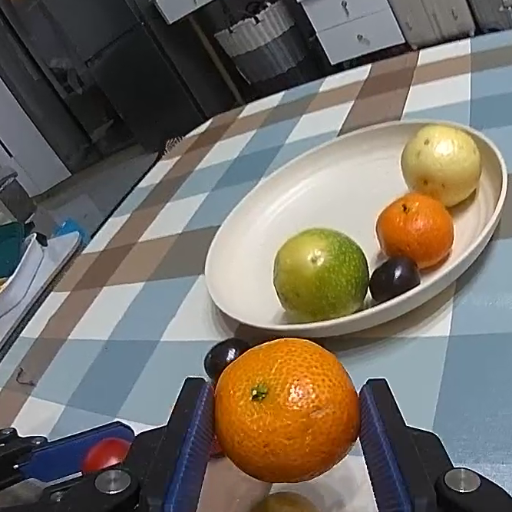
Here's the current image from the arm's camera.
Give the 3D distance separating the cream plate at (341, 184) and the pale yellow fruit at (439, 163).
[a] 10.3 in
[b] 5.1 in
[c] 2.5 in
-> b
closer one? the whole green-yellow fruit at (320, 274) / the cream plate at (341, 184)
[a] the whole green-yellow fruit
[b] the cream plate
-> a
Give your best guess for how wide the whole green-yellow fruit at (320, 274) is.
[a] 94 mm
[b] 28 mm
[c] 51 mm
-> c
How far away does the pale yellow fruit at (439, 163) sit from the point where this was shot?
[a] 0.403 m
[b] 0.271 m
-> b
